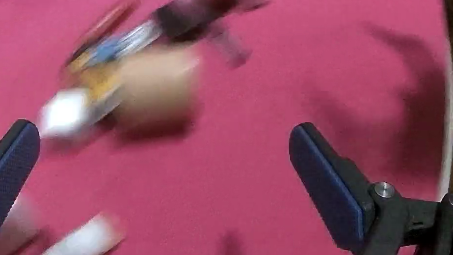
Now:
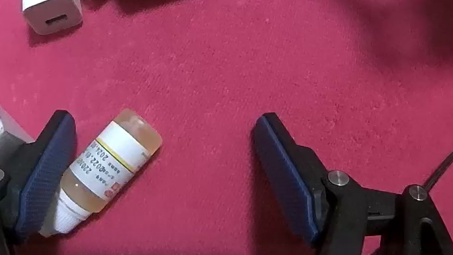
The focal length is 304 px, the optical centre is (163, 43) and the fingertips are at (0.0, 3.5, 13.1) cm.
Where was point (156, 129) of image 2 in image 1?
[118, 239]
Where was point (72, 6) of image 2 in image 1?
[80, 134]
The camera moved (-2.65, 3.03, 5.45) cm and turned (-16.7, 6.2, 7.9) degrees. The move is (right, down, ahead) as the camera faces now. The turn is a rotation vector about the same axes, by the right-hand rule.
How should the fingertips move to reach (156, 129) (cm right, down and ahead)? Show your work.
Match in image 1: (118, 239)
Lens distortion: too large to triangulate
Depth by eye: about 12.3 cm
Right of the camera = (x - centre x) * depth / focal length = (156 - 163) * 12.3 / 304 = -0.3 cm
Down from the camera = (y - centre y) * depth / focal length = (129 - 43) * 12.3 / 304 = 3.5 cm
From the fingertips = (right, down, depth) - fingertips = (-0.3, 3.5, 12.3) - (0.0, 3.5, 13.1) = (-0.3, 0.0, -0.8) cm
Between the fingers? yes
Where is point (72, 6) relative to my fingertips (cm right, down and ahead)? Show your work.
Match in image 1: (80, 134)
Lens distortion: too large to triangulate
Depth by eye: about 14.3 cm
Right of the camera: about -4.5 cm
Down from the camera: about -1.8 cm
From the fingertips = (right, down, depth) - fingertips = (-4.5, -1.8, 14.3) - (0.0, 3.5, 13.1) = (-4.5, -5.3, 1.2) cm
Between the fingers? no
